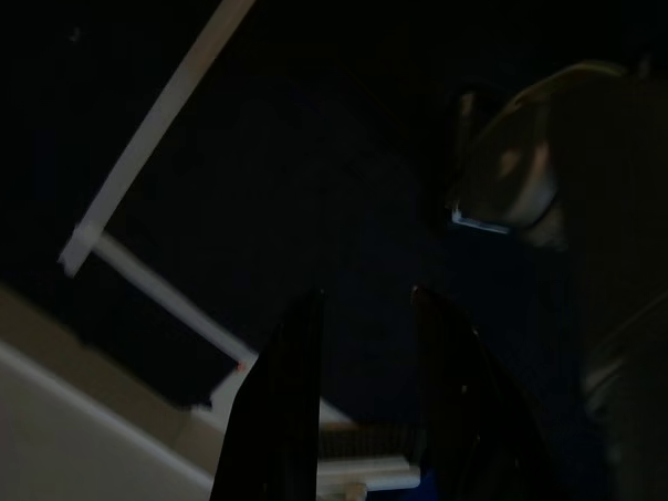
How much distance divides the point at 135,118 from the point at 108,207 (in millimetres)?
130

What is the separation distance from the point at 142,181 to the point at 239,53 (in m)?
0.212

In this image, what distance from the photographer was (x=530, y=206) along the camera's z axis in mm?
262

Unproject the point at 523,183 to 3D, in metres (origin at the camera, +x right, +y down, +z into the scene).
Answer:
(0.109, -0.039, 0.258)

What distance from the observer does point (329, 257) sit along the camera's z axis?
631mm

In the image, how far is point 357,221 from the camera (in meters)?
0.611

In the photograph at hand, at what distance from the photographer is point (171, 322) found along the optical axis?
2.215 ft

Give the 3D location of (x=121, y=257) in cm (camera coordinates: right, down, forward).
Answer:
(-30.1, 1.0, 64.2)

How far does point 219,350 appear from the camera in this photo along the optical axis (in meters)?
0.690

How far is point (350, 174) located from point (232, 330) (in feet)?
0.958

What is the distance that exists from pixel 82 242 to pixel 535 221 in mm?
592

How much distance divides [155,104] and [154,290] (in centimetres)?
26.1

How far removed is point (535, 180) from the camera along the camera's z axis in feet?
0.810

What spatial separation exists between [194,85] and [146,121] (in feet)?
0.253

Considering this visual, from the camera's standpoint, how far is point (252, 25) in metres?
0.512

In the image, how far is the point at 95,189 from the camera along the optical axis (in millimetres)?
604

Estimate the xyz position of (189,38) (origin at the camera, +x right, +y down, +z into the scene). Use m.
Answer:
(-0.165, -0.243, 0.520)

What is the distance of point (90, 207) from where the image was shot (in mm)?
613
